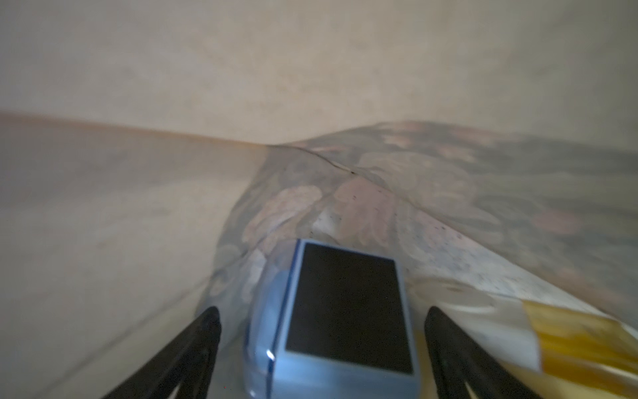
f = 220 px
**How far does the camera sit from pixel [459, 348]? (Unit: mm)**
72

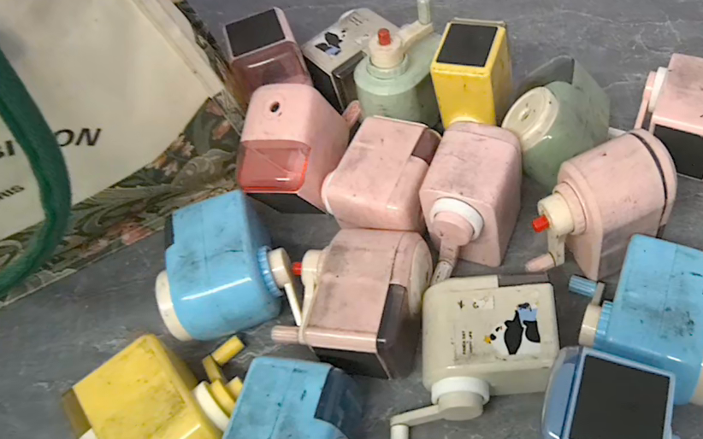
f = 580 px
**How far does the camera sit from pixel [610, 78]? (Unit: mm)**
488

